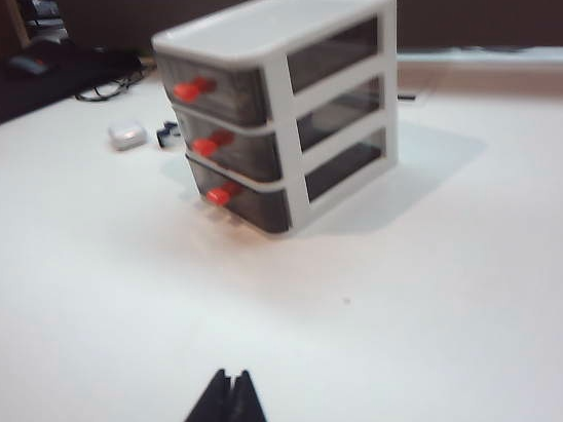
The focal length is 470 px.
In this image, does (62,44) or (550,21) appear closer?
(550,21)

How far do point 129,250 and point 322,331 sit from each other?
199 millimetres

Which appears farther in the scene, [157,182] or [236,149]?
[157,182]

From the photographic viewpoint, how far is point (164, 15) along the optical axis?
0.819 metres

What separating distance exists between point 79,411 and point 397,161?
0.342m

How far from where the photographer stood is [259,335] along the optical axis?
12.29 inches

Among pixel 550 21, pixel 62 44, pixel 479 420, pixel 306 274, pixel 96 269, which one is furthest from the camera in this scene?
pixel 62 44

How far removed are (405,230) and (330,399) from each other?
0.528 ft

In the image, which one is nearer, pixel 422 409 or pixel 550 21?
pixel 422 409

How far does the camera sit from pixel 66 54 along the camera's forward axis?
934mm

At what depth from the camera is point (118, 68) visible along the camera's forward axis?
833mm

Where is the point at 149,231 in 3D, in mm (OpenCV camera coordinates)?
(-123, 19, 435)

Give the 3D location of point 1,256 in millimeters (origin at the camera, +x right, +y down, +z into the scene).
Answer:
(-263, 42, 439)

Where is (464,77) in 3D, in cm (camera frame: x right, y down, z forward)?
(23.7, -17.3, 60.7)

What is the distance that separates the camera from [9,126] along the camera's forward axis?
725 millimetres

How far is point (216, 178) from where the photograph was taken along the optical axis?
1.375 feet

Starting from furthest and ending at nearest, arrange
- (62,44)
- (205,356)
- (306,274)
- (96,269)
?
(62,44)
(96,269)
(306,274)
(205,356)

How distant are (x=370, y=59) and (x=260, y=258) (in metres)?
0.186

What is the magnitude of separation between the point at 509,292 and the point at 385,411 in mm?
121

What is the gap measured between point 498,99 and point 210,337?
0.432 metres

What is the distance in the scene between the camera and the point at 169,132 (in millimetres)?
585

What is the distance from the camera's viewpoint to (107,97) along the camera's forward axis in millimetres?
760

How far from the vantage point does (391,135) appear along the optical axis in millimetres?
443
